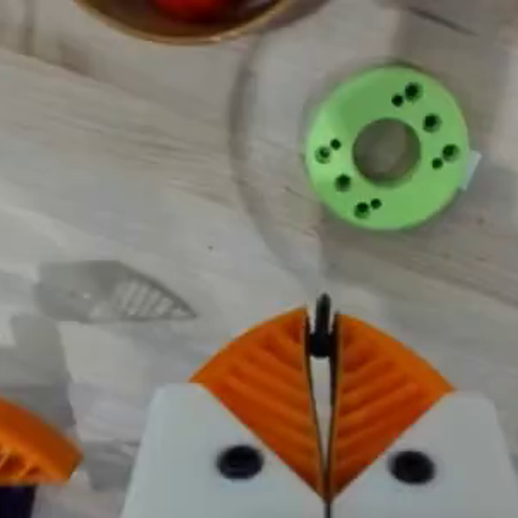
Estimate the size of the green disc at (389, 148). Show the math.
Physical span ≈ 8.8 cm
Endpoints: (329, 208), (447, 91)
Span in the image = √((447 − 329)² + (208 − 91)²) = 166 px
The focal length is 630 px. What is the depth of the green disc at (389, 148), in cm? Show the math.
Depth = focal length × physical span ÷ span in the image = 630 × 8.8 ÷ 166 = 33.4 cm
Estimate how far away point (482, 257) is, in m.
0.381
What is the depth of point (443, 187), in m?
0.346
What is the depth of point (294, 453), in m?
0.153
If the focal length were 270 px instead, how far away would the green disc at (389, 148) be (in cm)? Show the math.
Depth = focal length × physical span ÷ span in the image = 270 × 8.8 ÷ 166 = 14.3 cm
